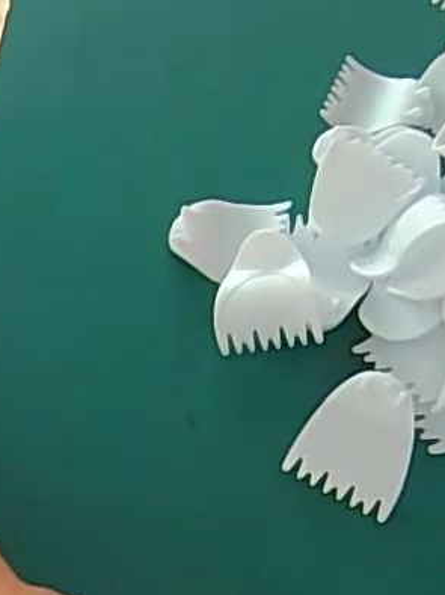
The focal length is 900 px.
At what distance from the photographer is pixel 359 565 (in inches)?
11.90

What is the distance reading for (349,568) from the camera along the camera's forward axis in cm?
30.1

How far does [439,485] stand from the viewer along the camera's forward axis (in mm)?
317

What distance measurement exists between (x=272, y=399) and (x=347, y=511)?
0.156ft

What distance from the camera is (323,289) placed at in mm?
343

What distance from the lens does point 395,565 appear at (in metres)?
0.303

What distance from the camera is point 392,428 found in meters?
0.316

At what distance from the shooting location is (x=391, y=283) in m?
0.334

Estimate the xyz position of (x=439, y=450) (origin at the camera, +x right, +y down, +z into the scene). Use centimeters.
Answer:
(7.8, 5.5, 32.3)

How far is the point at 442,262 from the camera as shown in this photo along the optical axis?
326 mm

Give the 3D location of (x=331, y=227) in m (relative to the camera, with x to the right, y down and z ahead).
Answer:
(0.044, -0.028, 0.360)

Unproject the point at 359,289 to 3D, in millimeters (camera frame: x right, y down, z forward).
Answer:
(52, -3, 343)

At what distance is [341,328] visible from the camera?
1.122 ft
